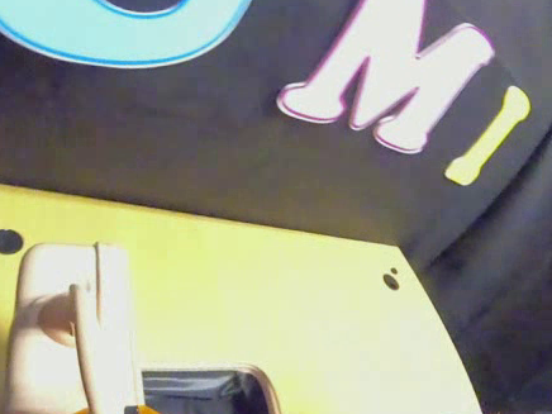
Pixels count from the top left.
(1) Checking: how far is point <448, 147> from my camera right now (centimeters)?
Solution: 77.8cm from the camera.
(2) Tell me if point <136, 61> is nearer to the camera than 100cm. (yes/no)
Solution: Yes.
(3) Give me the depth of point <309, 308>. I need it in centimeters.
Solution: I'd estimate 77.9cm.
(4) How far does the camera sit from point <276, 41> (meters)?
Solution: Estimated at 0.478m.
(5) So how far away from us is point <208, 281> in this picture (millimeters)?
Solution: Roughly 695mm.
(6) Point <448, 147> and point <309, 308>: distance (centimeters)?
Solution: They're about 45.8cm apart.
